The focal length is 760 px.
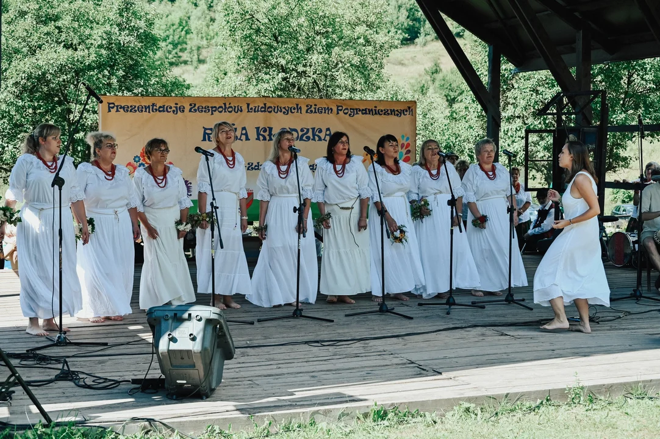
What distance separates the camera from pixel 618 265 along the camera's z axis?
11.7 meters

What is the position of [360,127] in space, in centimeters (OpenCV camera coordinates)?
(49, -149, 1231)

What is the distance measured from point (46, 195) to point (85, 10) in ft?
63.1

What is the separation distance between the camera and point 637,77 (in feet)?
77.4

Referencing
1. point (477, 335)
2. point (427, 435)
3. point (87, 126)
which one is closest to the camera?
point (427, 435)

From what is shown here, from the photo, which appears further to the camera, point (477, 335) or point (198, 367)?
point (477, 335)

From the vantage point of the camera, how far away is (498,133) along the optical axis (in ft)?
41.9

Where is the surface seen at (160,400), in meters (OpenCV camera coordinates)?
(-1.08, 1.16, 4.85)

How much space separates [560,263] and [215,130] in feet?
12.5

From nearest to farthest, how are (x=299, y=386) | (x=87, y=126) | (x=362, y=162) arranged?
(x=299, y=386) → (x=362, y=162) → (x=87, y=126)

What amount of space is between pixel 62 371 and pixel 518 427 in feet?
10.5

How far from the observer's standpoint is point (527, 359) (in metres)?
5.94

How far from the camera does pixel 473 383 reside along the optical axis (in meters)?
5.22

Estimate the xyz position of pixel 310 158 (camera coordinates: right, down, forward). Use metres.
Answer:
(-0.32, -0.97, 12.11)

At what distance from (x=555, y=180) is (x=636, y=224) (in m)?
1.49

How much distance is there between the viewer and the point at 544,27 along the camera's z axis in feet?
40.0

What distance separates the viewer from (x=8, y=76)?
22969 mm

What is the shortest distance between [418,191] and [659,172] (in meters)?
3.93

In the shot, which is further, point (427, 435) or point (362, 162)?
point (362, 162)

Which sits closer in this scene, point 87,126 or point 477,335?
point 477,335

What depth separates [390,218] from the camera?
8.59 metres

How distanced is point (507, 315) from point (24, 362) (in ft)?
15.4

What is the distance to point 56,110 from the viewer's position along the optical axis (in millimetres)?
23625
